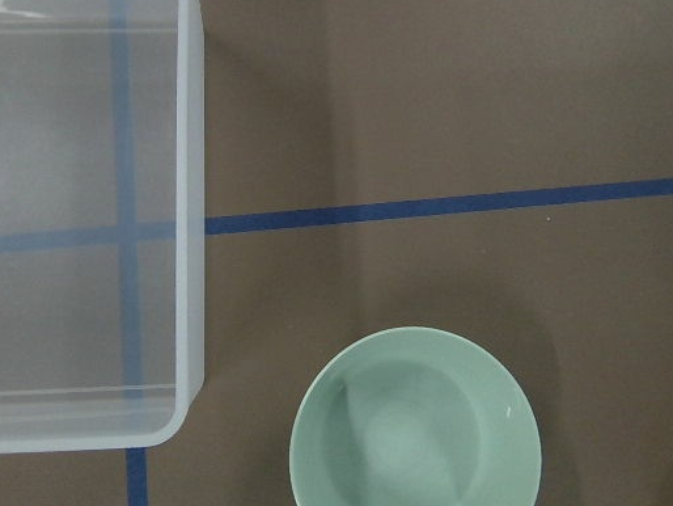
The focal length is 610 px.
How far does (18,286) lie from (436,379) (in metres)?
0.226

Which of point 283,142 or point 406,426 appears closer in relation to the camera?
point 406,426

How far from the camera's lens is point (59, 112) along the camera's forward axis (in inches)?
13.36

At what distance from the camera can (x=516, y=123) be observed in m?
0.355

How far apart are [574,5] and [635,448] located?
0.262 m

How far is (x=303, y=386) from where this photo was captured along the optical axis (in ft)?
1.066

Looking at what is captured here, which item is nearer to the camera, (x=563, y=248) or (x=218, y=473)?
(x=218, y=473)

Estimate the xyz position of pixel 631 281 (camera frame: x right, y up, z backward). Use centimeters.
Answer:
(16.8, -1.6, -34.4)

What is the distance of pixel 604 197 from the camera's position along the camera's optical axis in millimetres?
351

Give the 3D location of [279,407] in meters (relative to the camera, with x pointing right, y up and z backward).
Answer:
(-0.030, -0.081, -0.323)

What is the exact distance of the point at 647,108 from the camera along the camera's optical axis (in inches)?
14.23

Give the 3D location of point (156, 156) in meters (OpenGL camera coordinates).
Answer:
(-0.100, 0.053, -0.339)

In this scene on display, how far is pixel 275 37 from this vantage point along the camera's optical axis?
0.354m

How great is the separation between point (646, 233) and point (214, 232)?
24.7 cm

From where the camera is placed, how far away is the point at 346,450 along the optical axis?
0.320m

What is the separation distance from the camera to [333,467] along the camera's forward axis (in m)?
0.318

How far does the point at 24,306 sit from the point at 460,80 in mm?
272

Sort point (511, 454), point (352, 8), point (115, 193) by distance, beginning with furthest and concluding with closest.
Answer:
point (352, 8)
point (115, 193)
point (511, 454)

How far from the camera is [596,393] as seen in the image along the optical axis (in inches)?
13.12

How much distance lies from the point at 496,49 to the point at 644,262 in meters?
0.152

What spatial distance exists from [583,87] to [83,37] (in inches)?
11.57

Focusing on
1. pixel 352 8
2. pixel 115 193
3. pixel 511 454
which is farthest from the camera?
pixel 352 8
